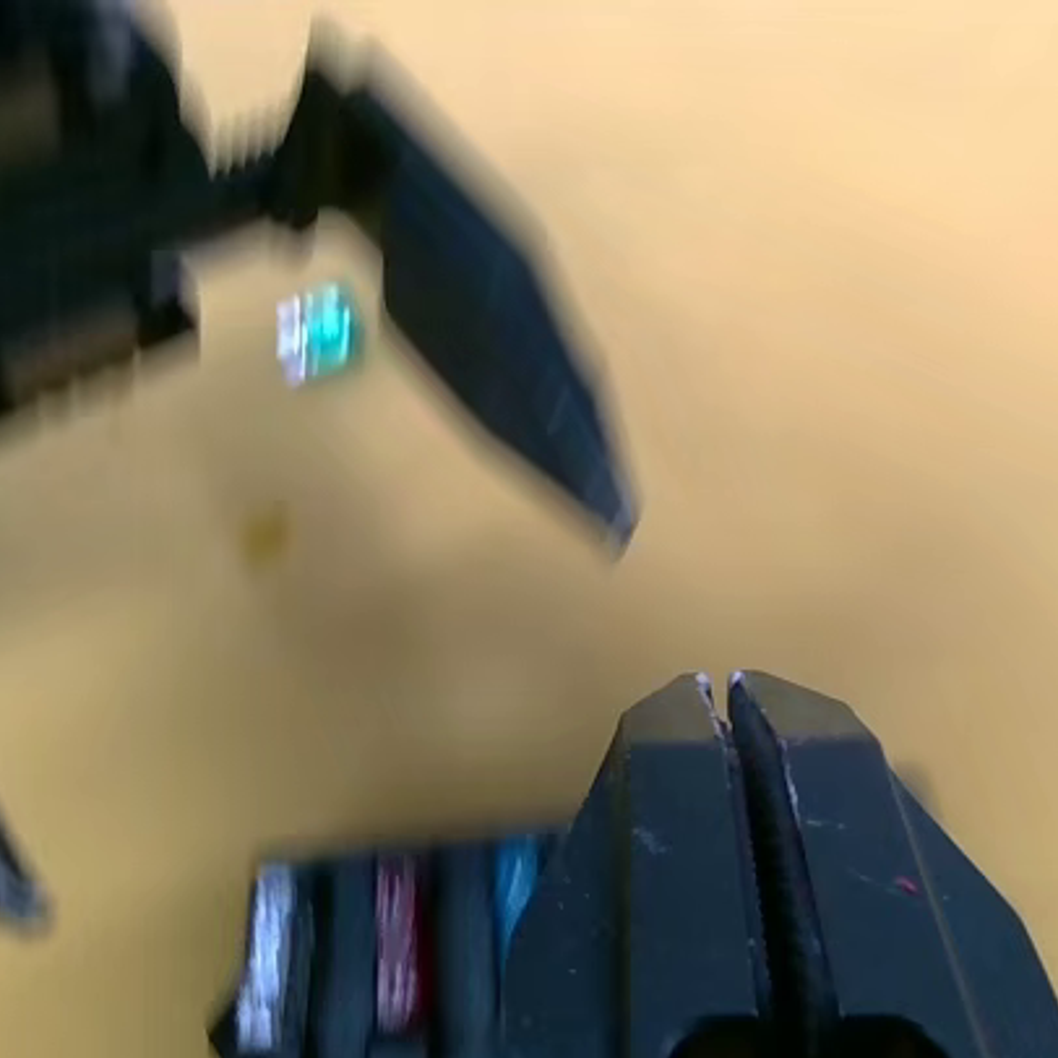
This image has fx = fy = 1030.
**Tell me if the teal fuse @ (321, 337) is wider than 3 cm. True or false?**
false

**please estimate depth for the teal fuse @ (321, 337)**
roughly 21.5 cm

